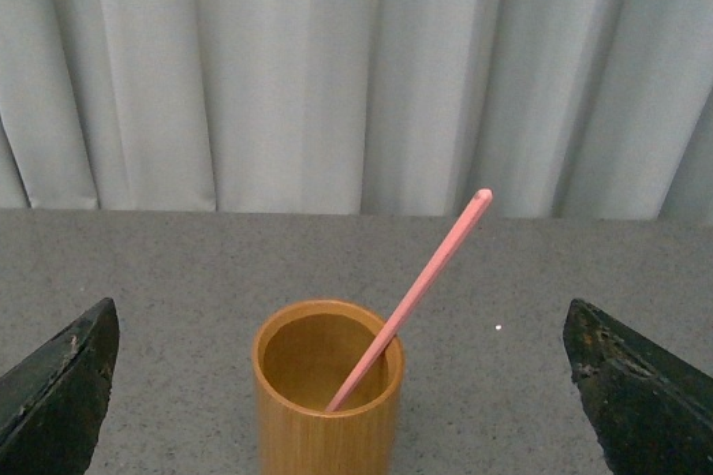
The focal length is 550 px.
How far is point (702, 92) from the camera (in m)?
0.562
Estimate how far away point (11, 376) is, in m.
0.076
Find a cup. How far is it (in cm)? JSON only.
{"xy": [323, 457], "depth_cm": 27.5}
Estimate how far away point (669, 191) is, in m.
0.644
